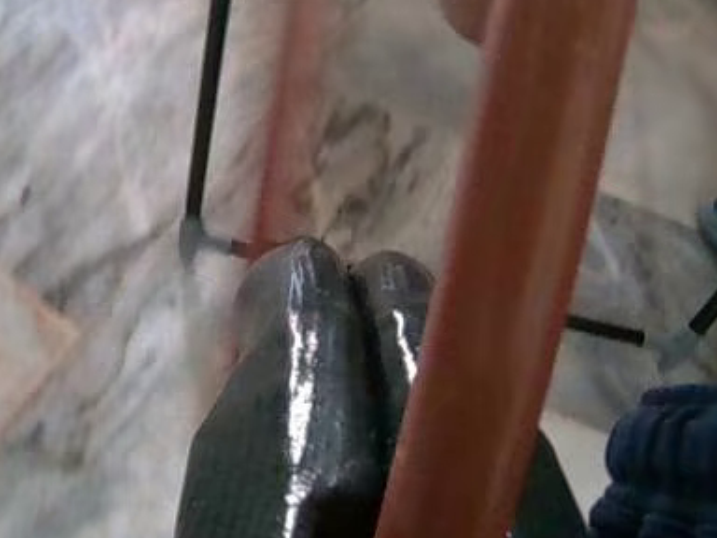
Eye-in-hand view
### What's the distance between pixel (157, 492) and pixel (534, 88)? In cm, please.
72.5 centimetres

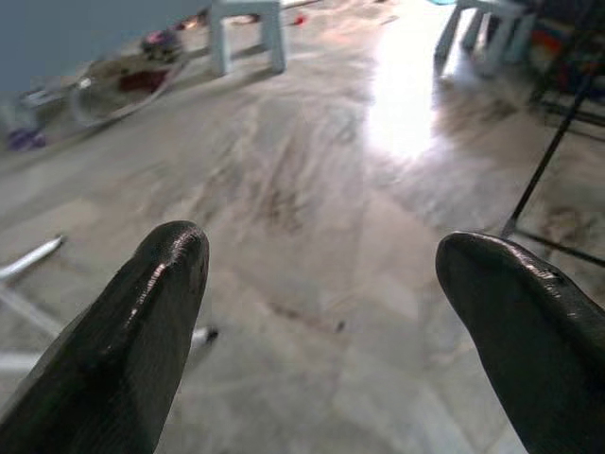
### What's the distance between pixel (362, 237) and pixel (230, 267)? In cm, please.
35.5 centimetres

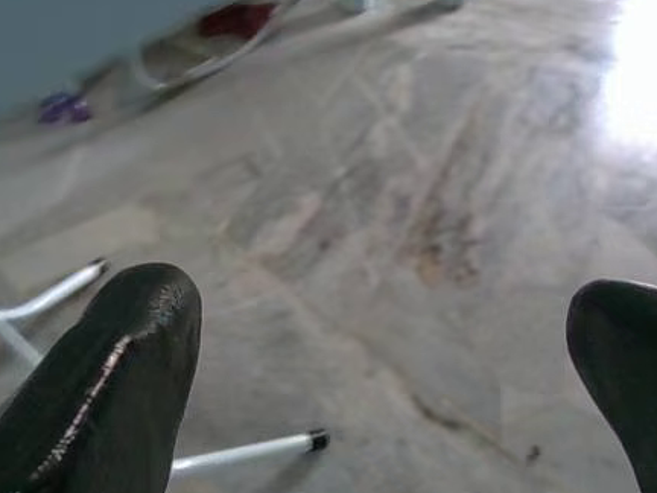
### What's the distance between pixel (231, 434) and pixel (402, 273)? In cm, please.
36.5 centimetres

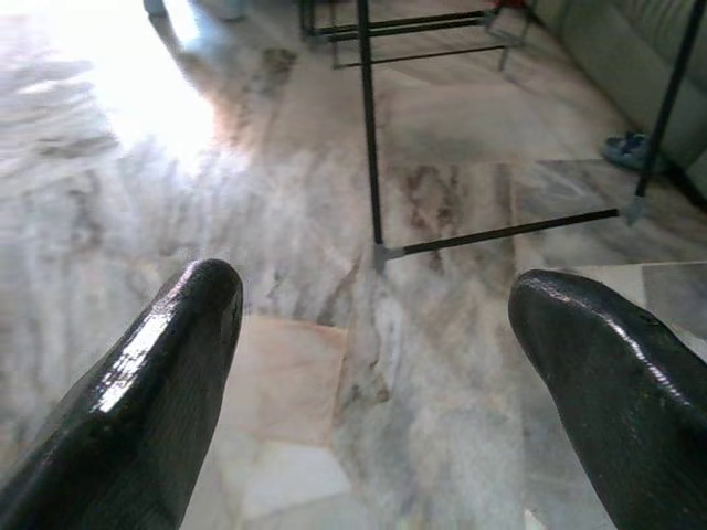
### What's the distance between pixel (635, 307) and pixel (144, 95)? In cm, please.
132.4 centimetres

